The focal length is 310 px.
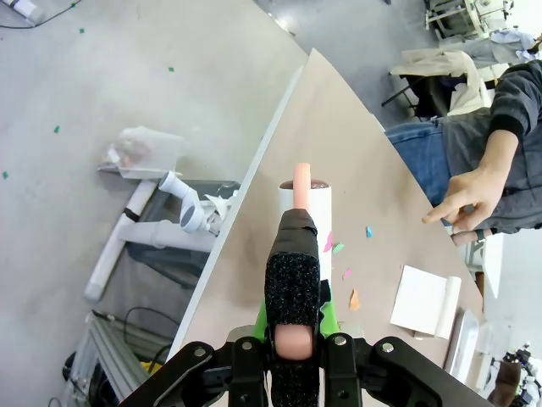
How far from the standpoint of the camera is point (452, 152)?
671 mm

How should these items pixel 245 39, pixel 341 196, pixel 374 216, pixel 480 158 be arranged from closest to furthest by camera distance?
pixel 341 196, pixel 374 216, pixel 480 158, pixel 245 39

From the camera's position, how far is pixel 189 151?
3.842 feet

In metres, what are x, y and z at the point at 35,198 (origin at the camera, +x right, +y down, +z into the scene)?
(-0.751, -0.029, 0.782)

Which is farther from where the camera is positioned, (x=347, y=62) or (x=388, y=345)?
(x=347, y=62)

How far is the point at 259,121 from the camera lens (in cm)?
141.9

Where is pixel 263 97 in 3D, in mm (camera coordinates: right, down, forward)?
(-35, -539, 1445)

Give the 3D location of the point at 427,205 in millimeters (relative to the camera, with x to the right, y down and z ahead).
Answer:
(314, -5, 565)

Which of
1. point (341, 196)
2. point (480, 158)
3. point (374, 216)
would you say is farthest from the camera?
point (480, 158)

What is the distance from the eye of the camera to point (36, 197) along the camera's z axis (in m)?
0.784

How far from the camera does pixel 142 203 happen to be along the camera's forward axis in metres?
0.995

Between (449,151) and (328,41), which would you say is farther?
(328,41)

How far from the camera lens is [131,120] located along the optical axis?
40.03 inches

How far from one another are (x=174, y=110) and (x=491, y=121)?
1065mm

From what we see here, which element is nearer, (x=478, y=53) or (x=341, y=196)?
(x=341, y=196)

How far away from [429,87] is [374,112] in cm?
57.5

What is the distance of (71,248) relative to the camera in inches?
33.51

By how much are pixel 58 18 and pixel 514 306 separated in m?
4.637

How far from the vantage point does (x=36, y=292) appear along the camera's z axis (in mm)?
753

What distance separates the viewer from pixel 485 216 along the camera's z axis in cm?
41.1

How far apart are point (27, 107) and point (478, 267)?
1987 mm

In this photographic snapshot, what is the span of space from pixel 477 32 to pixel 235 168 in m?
4.102

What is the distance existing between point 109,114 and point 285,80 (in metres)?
0.952
